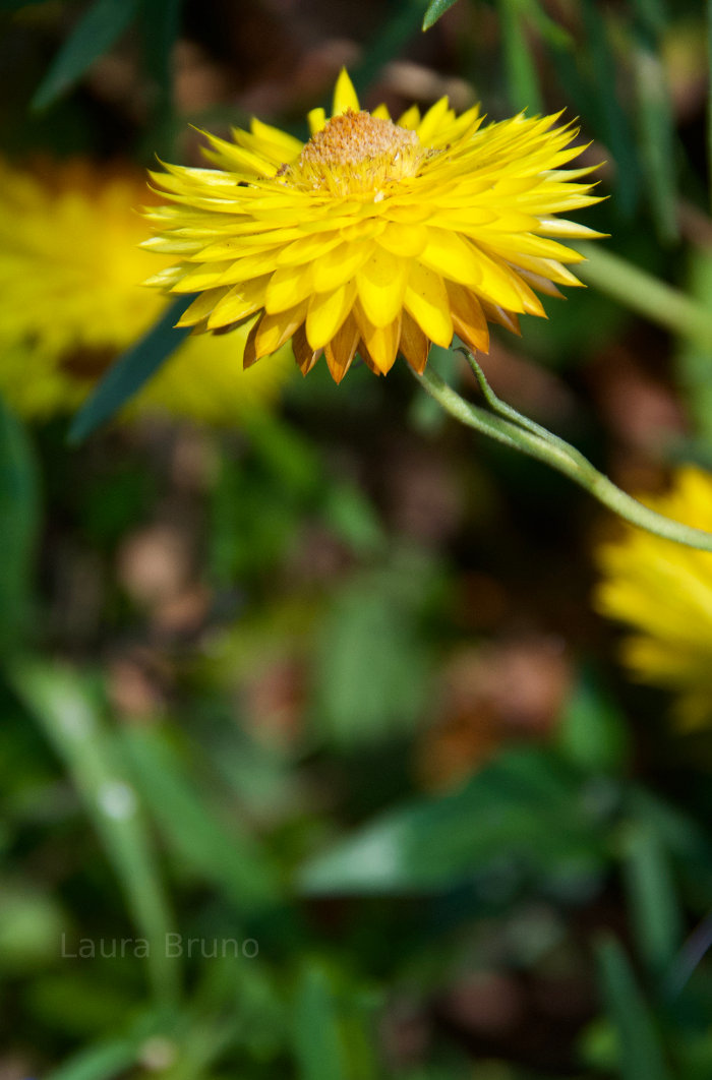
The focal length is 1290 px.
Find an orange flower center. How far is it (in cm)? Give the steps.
Position in the image: (357, 156)
Edge pixels: (284, 171), (420, 144)
Apparent span = sqrt((420 - 284)^2 + (171 - 144)^2) = 139 px
Actual span: about 1.6 cm
Distance from the camera = focal length * actual span / apparent span = 1290 * 1.6 / 139 = 14.8 cm
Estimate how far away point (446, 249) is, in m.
0.131
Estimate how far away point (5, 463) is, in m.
0.214
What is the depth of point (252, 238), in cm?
13.4
